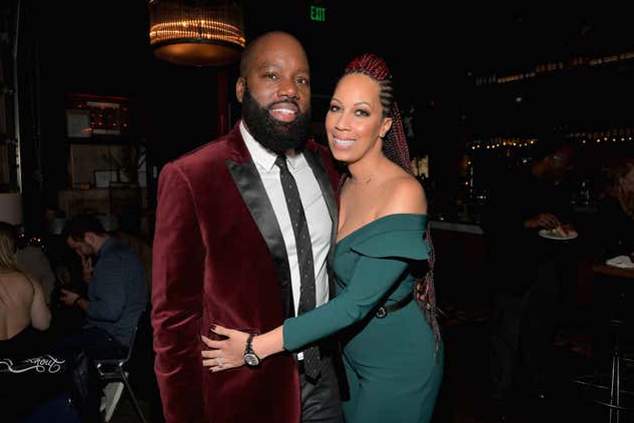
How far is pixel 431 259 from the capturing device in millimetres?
1815

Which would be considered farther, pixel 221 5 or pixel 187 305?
pixel 221 5

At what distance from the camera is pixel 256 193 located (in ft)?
4.47

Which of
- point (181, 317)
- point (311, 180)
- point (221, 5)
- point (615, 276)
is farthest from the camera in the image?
point (221, 5)

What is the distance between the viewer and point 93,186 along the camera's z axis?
9.63 metres

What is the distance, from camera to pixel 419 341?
5.21 ft

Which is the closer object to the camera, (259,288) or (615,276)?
(259,288)

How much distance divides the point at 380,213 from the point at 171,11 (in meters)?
2.76

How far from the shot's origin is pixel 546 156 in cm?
306

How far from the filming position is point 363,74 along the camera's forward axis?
5.08 ft

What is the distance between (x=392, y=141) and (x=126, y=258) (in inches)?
88.1

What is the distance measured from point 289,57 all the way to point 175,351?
3.04ft

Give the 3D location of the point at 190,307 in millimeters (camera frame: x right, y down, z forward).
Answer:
(-355, 269, 1329)

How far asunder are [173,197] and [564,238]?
2.57m

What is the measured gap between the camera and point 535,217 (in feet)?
10.3

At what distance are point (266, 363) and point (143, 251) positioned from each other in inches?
168

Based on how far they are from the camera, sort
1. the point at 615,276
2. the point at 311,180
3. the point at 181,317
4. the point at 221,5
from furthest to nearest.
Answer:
the point at 221,5
the point at 615,276
the point at 311,180
the point at 181,317

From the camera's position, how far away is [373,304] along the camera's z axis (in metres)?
1.42

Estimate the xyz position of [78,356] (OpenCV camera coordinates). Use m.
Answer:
(-1.12, 0.68, 2.22)

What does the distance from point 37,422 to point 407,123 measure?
6.29 meters

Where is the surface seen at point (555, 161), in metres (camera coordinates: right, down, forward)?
(1.53, -0.32, 3.05)

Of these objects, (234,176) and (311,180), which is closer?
(234,176)

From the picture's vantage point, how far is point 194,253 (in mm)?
1293
